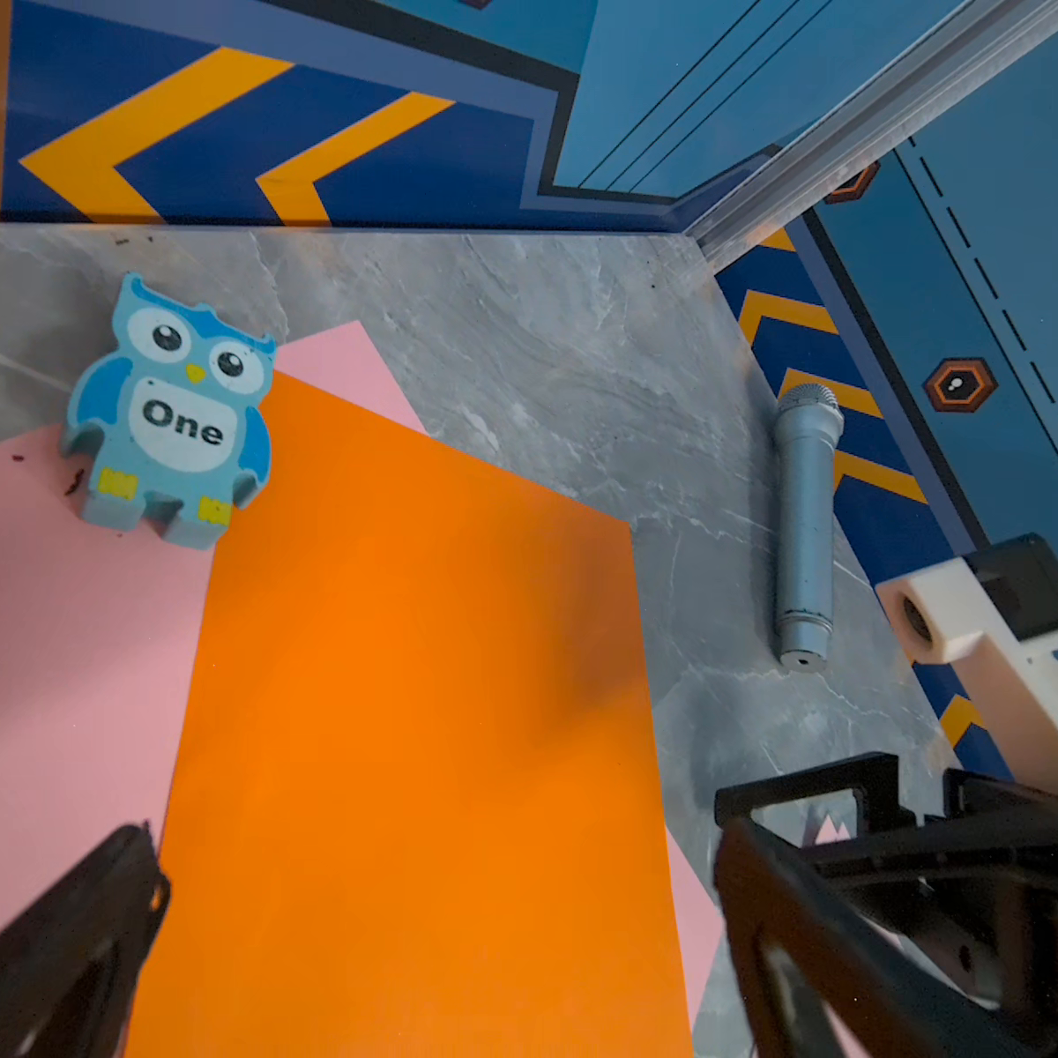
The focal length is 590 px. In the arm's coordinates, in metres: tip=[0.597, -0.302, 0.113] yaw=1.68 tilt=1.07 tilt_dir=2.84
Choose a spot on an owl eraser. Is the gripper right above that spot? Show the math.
Owl eraser: at (162, 413)
Going straight down, the gripper lands at: (246, 851)
Offset right in the image ≈ -0.046 m
Offset up in the image ≈ 0.103 m
Image right, in the arm's axes = (cos(yaw), sin(yaw)) = (cos(1.68), sin(1.68)) = (-0.109, 0.994)
Image up, in the arm's axes = (-sin(yaw), cos(yaw)) = (-0.994, -0.109)
Move = offset right × image right + offset up × image up = -0.046 × (-0.109, 0.994) + 0.103 × (-0.994, -0.109) = (-0.097, -0.057) m
Goal = tip + move = (0.597, -0.302) + (-0.097, -0.057) = (0.500, -0.359) m
Distance to move = √((-0.097)² + (-0.057)²) = 0.113 m
Lined up (within 0.02 m)? 0.113 ≥ 0.02, so no
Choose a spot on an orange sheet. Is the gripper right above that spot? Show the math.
Orange sheet: at (415, 850)
Going straight down, the gripper lands at: (246, 851)
Offset right in the image ≈ 0.055 m
Offset up in the image ≈ 0.000 m
Image right, in the arm's axes = (cos(yaw), sin(yaw)) = (cos(1.68), sin(1.68)) = (-0.109, 0.994)
Image up, in the arm's axes = (-sin(yaw), cos(yaw)) = (-0.994, -0.109)
Move = offset right × image right + offset up × image up = 0.055 × (-0.109, 0.994) + 0.000 × (-0.994, -0.109) = (-0.006, 0.055) m
Goal = tip + move = (0.597, -0.302) + (-0.006, 0.055) = (0.591, -0.247) m
Distance to move = √((-0.006)² + 0.055²) = 0.055 m
Lined up (within 0.02 m)? 0.055 ≥ 0.02, so no
